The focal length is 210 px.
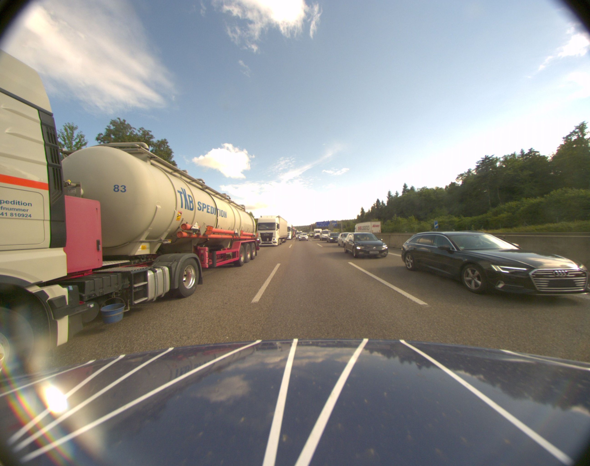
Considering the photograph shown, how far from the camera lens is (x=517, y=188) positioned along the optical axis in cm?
6644

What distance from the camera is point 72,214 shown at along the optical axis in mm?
2932

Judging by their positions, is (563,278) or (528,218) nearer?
(563,278)

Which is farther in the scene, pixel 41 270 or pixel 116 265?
pixel 116 265

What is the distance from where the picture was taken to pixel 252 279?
25.4 ft

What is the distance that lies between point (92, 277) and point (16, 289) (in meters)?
1.12

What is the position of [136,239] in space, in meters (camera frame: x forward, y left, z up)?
(4.24, 3.26, -0.08)

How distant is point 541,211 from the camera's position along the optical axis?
106ft

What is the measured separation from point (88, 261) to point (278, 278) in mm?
5363

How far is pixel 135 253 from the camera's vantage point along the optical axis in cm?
442

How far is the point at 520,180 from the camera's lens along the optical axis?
238ft

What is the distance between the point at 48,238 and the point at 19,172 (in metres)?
0.72

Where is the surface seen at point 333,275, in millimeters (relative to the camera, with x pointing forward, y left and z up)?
(8083, -1460, -1554)

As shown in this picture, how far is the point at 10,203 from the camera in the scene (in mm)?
2094

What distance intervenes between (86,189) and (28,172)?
1.83 m

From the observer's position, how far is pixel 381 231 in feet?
169

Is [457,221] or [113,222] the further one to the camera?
[457,221]

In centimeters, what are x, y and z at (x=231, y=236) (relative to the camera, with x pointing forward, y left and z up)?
(888, 277, -7)

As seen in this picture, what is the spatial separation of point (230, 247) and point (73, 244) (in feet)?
25.2

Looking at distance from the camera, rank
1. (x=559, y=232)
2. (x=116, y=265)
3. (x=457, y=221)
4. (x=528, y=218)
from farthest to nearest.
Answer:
1. (x=457, y=221)
2. (x=528, y=218)
3. (x=559, y=232)
4. (x=116, y=265)

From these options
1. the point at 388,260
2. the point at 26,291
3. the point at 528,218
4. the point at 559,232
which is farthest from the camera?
the point at 528,218

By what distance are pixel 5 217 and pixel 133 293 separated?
215 cm

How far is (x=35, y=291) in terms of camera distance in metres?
2.26
